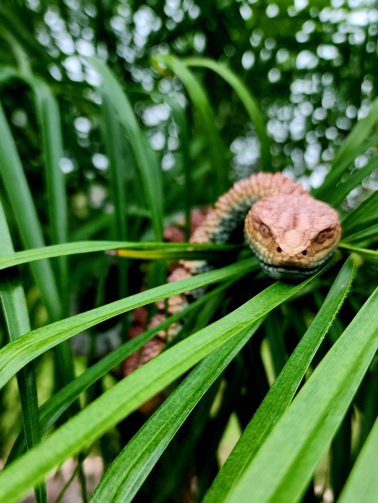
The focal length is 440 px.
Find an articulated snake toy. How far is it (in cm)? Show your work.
Location: (267, 233)
Endpoints: (124, 365), (316, 199)
Apparent size = √((316 − 124)² + (365 − 199)²) = 254 px
Real size ≈ 8.0 cm
Distance = focal length × real size ÷ apparent size = 440 × 8.0 ÷ 254 = 13.9 cm
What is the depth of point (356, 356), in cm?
8.2
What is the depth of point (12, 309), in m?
0.10
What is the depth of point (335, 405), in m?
0.08
